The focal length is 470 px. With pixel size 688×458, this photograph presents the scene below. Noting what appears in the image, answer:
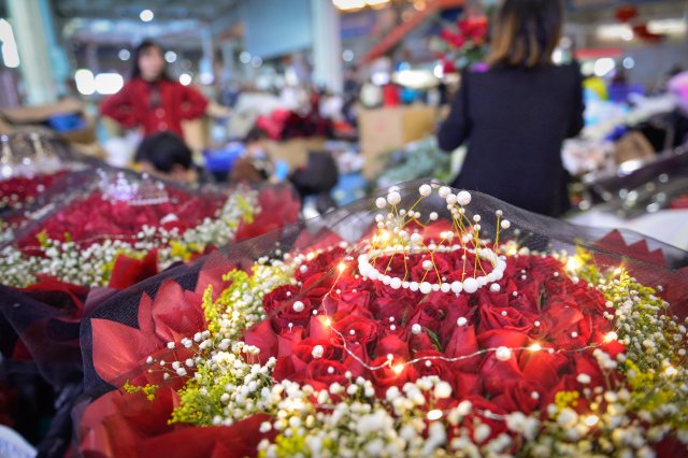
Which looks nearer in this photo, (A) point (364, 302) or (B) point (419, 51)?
(A) point (364, 302)

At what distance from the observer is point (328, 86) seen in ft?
31.3

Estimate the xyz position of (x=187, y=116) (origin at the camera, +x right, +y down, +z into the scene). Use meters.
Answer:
(-1.20, -0.87, 3.65)

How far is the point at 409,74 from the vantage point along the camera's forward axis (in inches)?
396

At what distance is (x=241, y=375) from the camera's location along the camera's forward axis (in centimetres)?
70

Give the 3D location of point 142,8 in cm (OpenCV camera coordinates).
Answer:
(-493, -540, 1159)

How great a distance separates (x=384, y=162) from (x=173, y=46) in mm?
12338

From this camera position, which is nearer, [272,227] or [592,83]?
[272,227]

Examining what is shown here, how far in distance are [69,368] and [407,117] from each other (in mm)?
4103

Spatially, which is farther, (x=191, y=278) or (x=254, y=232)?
(x=254, y=232)

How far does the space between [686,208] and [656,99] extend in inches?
140

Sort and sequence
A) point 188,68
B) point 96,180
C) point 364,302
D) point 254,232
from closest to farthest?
1. point 364,302
2. point 254,232
3. point 96,180
4. point 188,68

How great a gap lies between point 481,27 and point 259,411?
3.29m

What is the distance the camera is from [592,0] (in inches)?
396

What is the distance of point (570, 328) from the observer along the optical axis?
26.3 inches

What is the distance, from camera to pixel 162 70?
11.2 ft

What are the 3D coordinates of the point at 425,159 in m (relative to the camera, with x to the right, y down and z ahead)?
(0.64, -0.55, 3.76)

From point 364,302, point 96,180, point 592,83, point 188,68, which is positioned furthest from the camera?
point 188,68

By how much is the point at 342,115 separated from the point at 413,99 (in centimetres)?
127

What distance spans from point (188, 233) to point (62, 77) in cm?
820

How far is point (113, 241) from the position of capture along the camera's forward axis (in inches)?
49.2

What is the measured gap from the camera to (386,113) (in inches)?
187

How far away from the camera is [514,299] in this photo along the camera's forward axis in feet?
2.41
